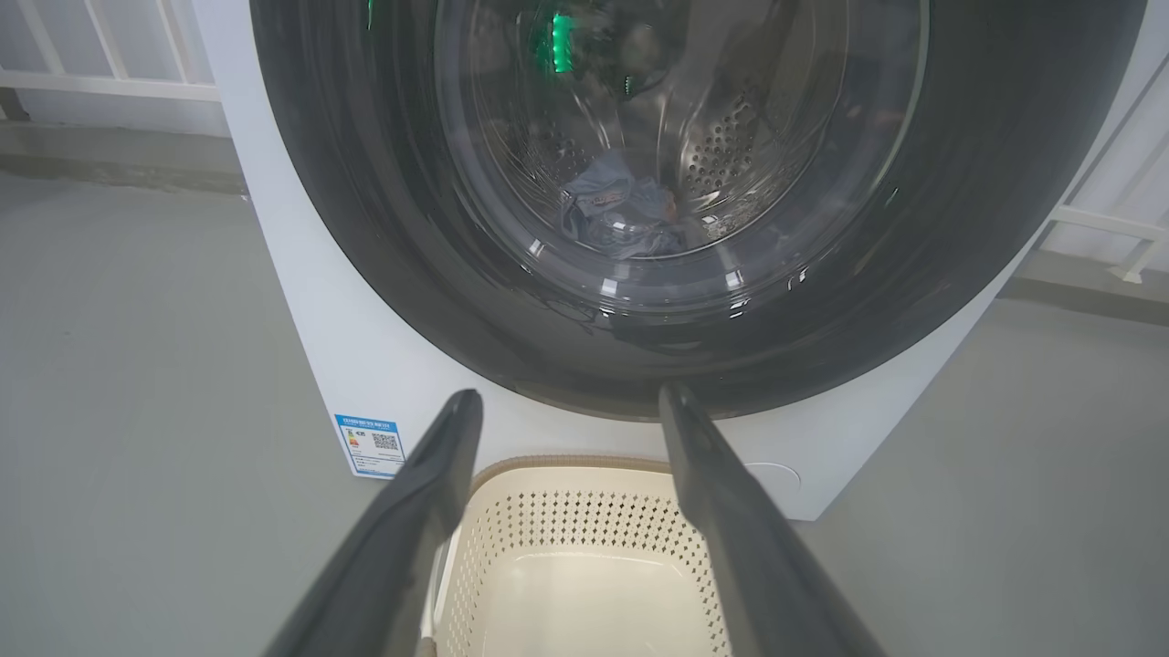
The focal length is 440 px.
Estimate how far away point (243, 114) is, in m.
0.282
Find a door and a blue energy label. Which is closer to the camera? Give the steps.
Door: at (366, 227), depth ≈ 29.2 cm
Blue energy label: at (370, 444), depth ≈ 47.0 cm
Depths: 29.2 < 47.0
Closer: door
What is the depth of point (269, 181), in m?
0.305
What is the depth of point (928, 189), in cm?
26.5
